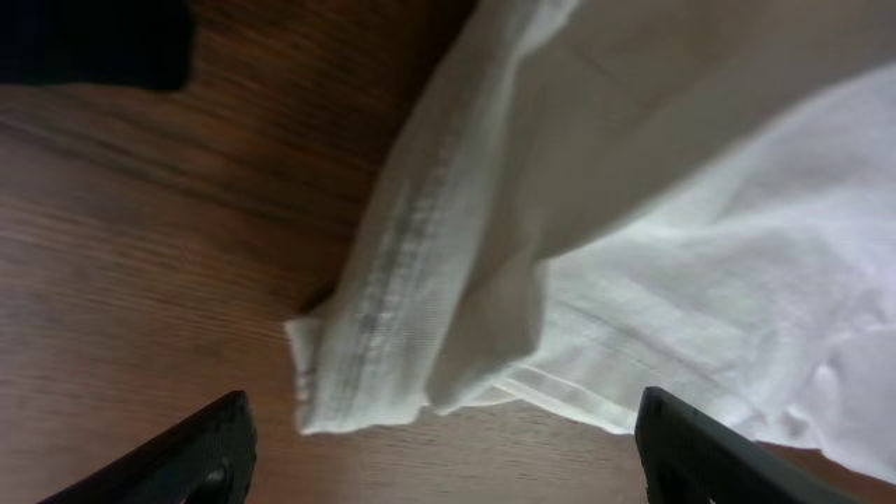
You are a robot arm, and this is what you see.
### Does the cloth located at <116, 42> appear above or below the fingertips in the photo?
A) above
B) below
A

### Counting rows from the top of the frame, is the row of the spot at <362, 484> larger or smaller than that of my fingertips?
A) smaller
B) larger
B

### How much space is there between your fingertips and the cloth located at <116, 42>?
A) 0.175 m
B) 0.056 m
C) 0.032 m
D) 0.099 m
D

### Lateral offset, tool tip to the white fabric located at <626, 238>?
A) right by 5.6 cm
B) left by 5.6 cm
A

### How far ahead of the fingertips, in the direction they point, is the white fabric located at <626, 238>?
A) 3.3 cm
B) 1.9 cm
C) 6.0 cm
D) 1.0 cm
C

